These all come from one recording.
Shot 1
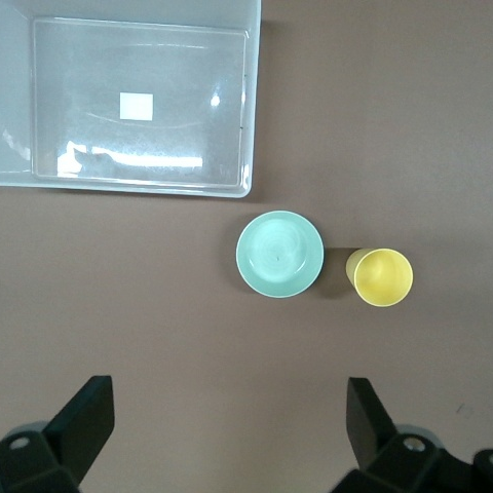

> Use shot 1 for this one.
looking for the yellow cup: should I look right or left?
right
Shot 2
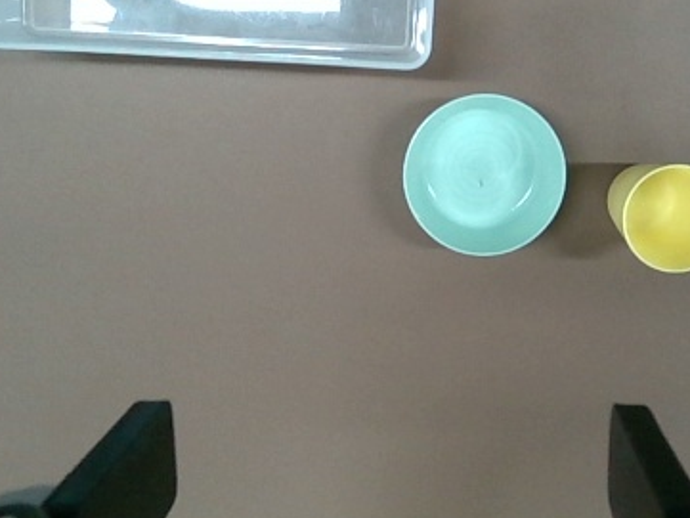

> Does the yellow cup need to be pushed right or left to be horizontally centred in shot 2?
left
